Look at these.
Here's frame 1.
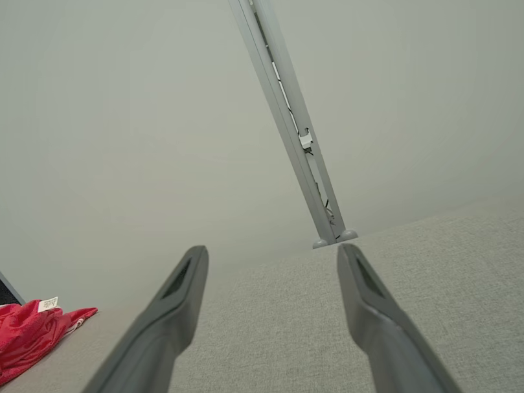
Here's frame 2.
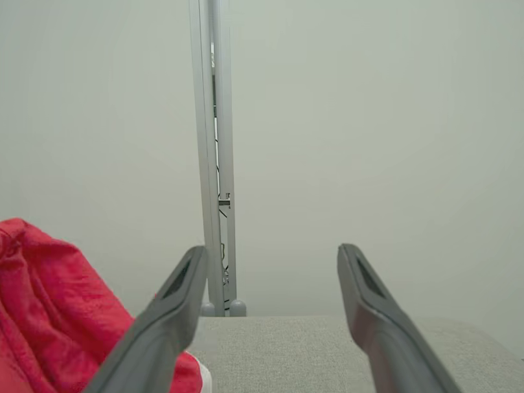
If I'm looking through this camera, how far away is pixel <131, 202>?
Approximately 0.696 m.
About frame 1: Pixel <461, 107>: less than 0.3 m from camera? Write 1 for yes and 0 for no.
0
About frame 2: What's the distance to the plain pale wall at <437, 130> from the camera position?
Approximately 0.660 m.
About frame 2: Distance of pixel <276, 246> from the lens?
Approximately 0.716 m.
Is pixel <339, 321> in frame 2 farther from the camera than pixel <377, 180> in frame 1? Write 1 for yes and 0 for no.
0
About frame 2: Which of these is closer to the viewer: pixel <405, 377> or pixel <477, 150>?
Pixel <405, 377>.
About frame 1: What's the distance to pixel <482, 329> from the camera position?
Approximately 0.230 m.
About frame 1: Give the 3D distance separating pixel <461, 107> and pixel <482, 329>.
Approximately 0.525 m.
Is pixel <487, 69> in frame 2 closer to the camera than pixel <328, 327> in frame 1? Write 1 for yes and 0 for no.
0
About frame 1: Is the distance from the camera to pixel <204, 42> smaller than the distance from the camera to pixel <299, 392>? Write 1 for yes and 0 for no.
0
